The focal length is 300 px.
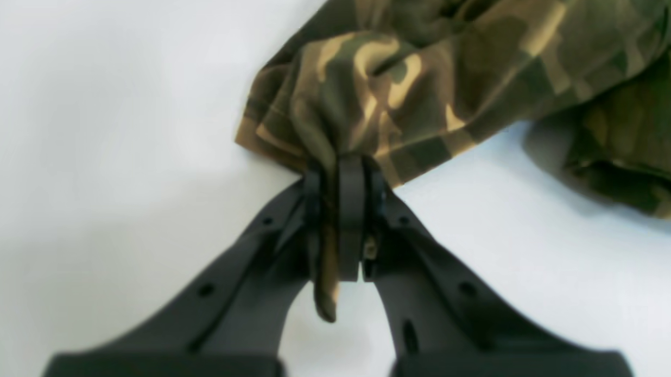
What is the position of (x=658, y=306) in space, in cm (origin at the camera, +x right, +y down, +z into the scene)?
(14.2, 5.2, 12.3)

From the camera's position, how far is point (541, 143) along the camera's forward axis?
0.136 metres

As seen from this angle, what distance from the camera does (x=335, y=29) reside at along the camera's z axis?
123 mm

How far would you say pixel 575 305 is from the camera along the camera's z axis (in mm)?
124

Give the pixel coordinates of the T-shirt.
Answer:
[367, 96]

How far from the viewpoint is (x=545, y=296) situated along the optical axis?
4.92 inches

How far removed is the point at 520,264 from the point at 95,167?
19.4 centimetres

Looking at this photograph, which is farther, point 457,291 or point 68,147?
point 68,147

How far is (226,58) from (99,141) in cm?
6.9

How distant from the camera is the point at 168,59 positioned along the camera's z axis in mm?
139

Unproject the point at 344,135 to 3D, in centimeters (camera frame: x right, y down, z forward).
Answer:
(0.3, -1.9, 10.4)

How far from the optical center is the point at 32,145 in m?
0.134

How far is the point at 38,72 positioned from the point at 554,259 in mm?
249

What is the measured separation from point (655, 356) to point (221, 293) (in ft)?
0.585

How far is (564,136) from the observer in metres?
0.137

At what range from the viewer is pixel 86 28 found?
13.8cm

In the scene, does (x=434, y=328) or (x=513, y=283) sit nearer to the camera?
(x=434, y=328)

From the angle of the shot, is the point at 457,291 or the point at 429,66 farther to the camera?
the point at 429,66
